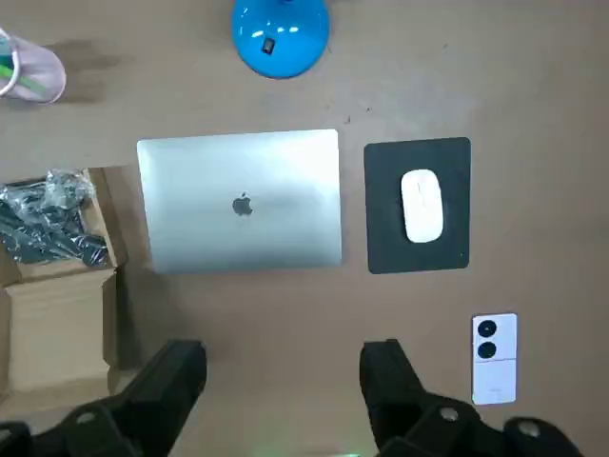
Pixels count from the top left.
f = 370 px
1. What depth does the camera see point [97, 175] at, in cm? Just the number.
55.0
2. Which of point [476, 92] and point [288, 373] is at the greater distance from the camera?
point [288, 373]
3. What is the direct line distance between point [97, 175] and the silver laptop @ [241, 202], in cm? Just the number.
21.7
